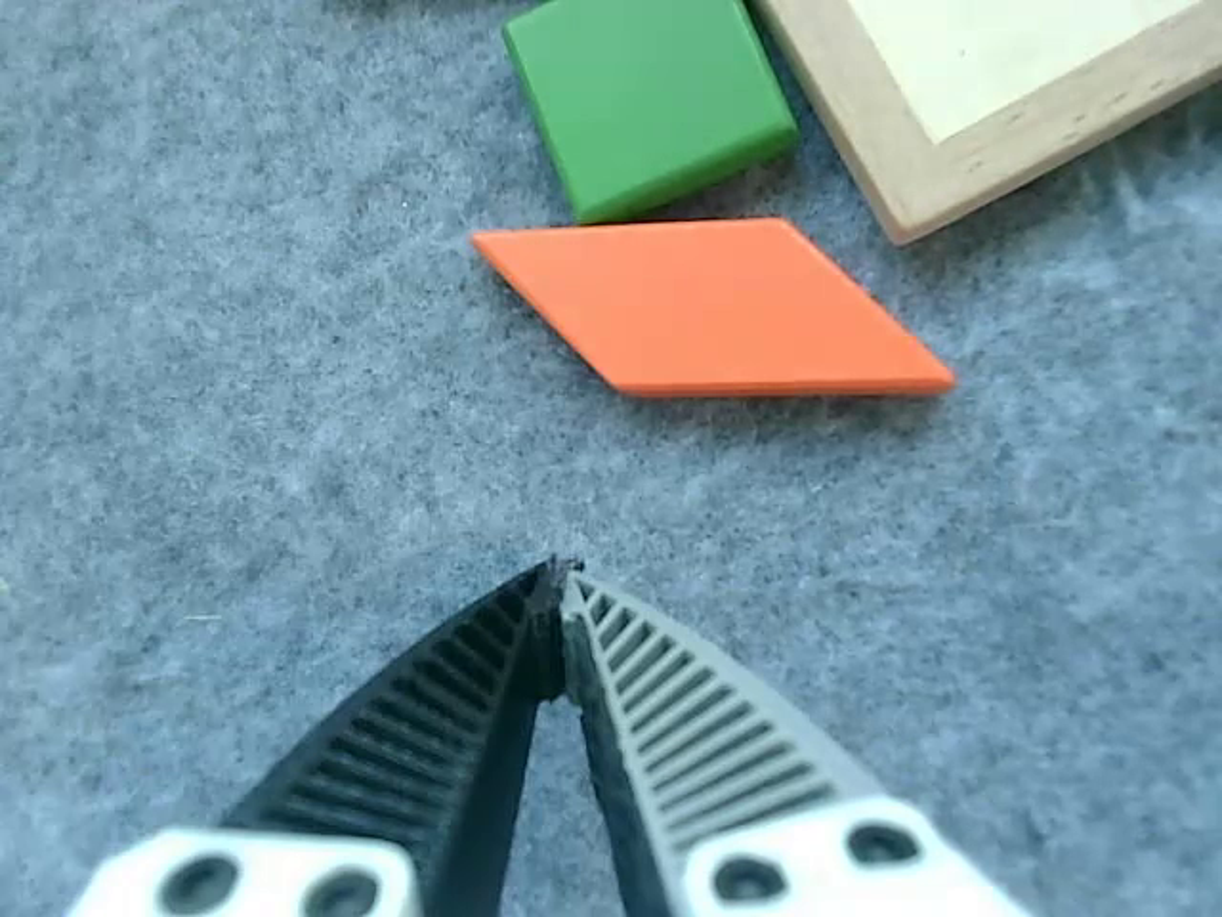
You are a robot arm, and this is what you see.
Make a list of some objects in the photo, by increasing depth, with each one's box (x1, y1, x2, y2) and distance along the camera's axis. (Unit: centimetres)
orange parallelogram block: [474, 220, 955, 395], 12.5 cm
wooden tray: [756, 0, 1222, 243], 12.5 cm
green square block: [504, 0, 798, 224], 12.8 cm

